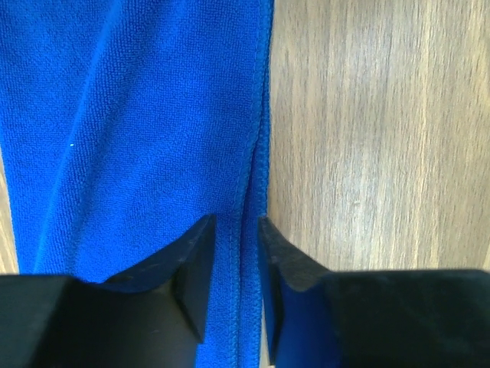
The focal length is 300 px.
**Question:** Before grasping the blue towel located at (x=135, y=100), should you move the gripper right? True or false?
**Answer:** false

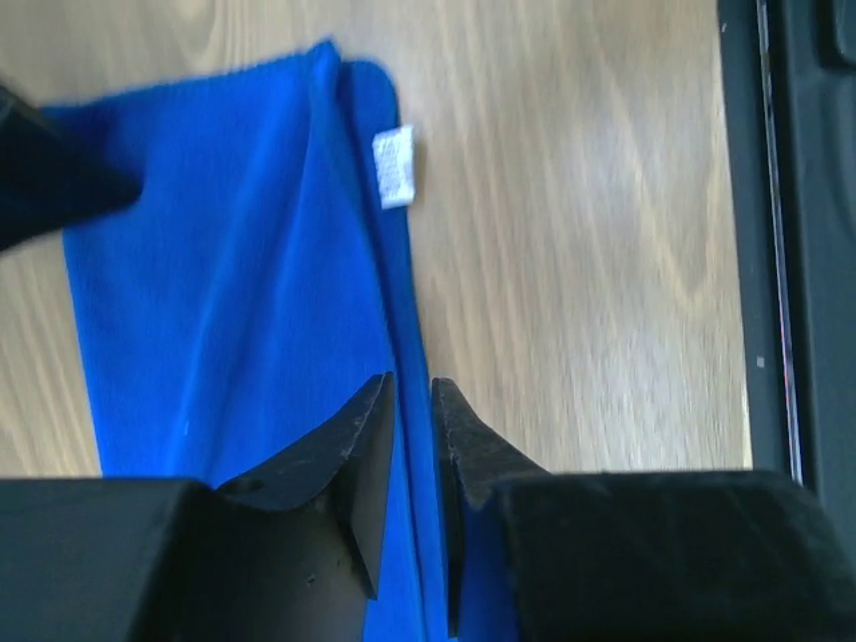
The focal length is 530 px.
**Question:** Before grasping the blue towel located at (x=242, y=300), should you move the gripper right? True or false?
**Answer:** false

